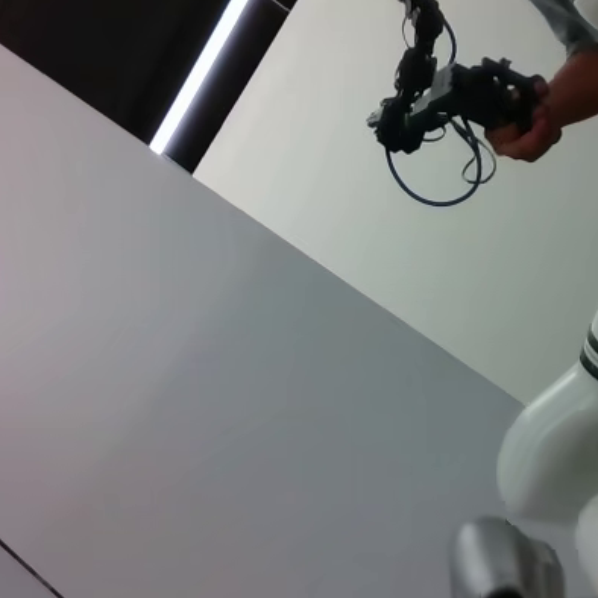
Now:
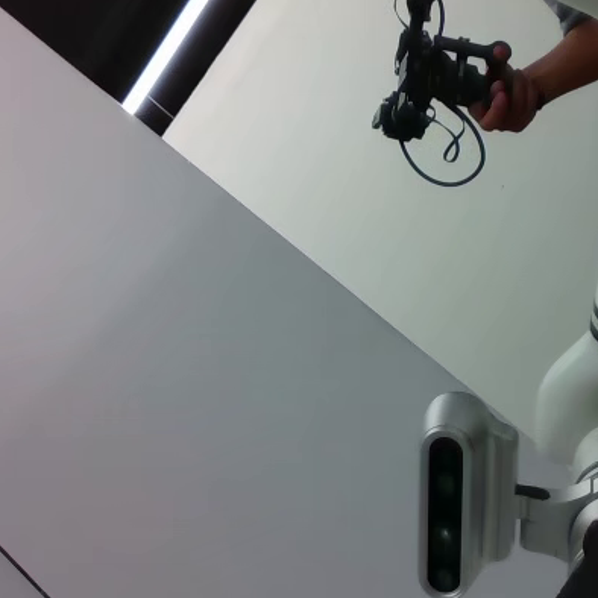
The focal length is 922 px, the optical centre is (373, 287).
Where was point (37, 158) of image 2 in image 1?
[85, 214]
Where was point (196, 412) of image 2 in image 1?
[262, 454]
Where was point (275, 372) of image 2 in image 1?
[339, 408]
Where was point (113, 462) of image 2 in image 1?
[182, 511]
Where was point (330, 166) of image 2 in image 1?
[352, 205]
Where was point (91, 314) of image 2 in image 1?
[150, 364]
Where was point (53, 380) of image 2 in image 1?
[117, 433]
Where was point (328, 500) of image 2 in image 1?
[404, 534]
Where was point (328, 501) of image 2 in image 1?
[404, 535]
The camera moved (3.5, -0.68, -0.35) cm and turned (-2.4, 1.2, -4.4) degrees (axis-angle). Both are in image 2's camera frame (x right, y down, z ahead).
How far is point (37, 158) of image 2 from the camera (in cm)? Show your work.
Same point in image 1: (85, 214)
Lens distortion: small
Without the rotation = (85, 214) rotated by (2.4, -1.2, 4.4) degrees = (70, 151)
Disparity in x = 70 - 37 = 33 px
Pixels from centre = 70 - 373 = -303 px
Depth = (focal length × move right - pixels from centre × move ahead) / disparity = (922 × 3.5 - (-303) × (-0.35)) / 33 = (3227 - 106.05) / 33 = 3120.95 / 33 = 94.6 cm
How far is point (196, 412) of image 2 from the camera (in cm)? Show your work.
Same point in image 1: (262, 454)
Lens distortion: small
Without the rotation = (262, 454) rotated by (2.4, -1.2, 4.4) degrees = (232, 405)
Disparity in x = 232 - 196 = 36 px
Pixels from centre = 232 - 373 = -141 px
Depth = (focal length × move right - pixels from centre × move ahead) / disparity = (922 × 3.5 - (-141) × (-0.35)) / 36 = (3227 - 49.35) / 36 = 3177.65 / 36 = 88.3 cm
